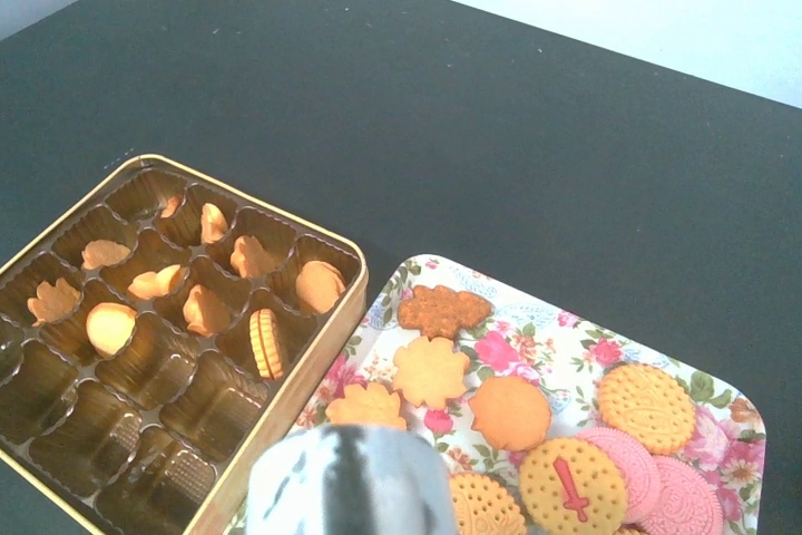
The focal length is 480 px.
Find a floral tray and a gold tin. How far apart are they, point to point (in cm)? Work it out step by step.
Floral tray: pixel (532, 342), depth: about 29.1 cm
Gold tin: pixel (133, 482), depth: about 22.7 cm
Offset in the image plane: about 22.1 cm
Depth offset = 29.1 - 22.7 = 6.4 cm
Total distance = sqrt(offset in the image plane^2 + depth offset^2) = sqrt(22.1^2 + 6.4^2) = 23.0 cm
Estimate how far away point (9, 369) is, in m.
0.271
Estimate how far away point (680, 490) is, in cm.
23.5
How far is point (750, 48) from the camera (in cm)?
42.1
